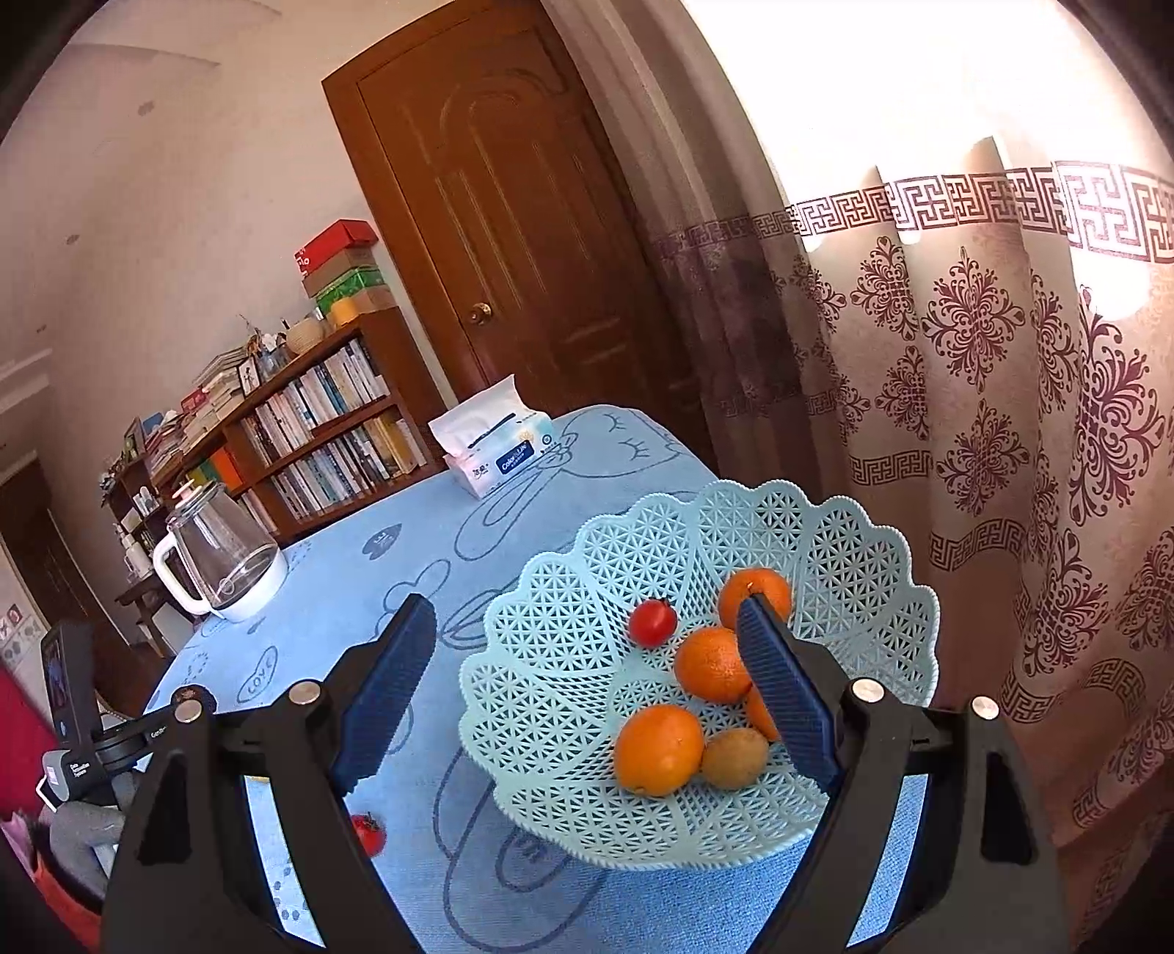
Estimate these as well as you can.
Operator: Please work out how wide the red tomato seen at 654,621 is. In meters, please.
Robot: roughly 0.027 m
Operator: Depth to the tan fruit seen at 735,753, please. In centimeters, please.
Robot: Maybe 14.5 cm.
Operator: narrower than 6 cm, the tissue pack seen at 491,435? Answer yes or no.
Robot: No.
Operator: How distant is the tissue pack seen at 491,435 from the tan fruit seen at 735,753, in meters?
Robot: roughly 0.451 m
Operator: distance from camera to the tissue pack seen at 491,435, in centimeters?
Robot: Close to 53.1 cm.
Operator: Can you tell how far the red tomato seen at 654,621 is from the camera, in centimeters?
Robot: Somewhere near 23.1 cm.
